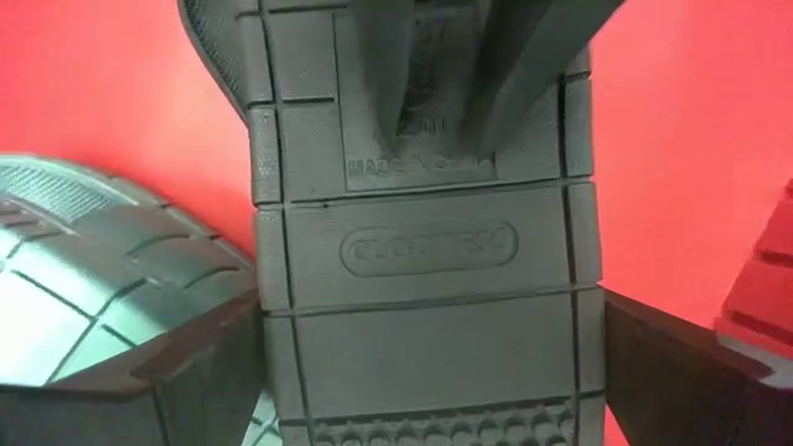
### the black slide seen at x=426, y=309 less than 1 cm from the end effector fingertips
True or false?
false

